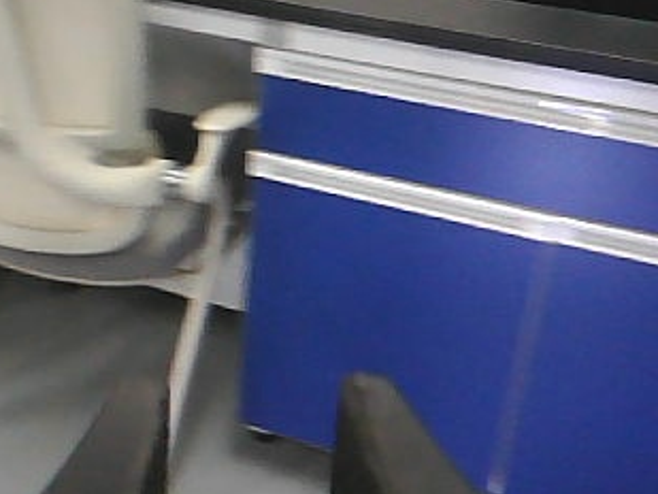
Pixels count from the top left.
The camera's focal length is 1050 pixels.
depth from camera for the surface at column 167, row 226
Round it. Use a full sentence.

Looking through the camera, the surface at column 167, row 226 is about 134 centimetres away.

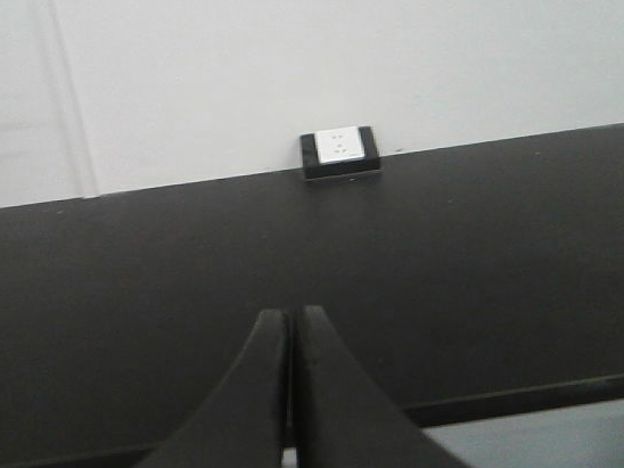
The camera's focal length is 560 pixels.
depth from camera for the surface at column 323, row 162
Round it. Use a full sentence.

Looking through the camera, the surface at column 323, row 162 is about 106 centimetres away.

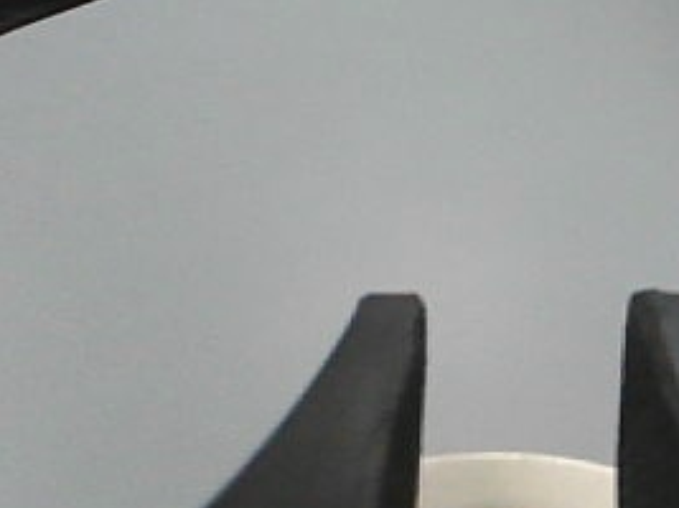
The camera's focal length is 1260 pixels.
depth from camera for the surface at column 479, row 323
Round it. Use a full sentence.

Looking through the camera, the surface at column 479, row 323 is about 176 centimetres away.

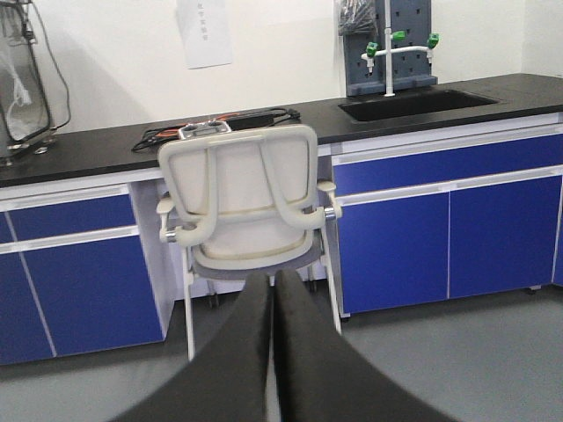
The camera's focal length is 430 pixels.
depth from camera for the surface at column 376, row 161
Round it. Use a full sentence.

Looking through the camera, the surface at column 376, row 161 is about 142 centimetres away.

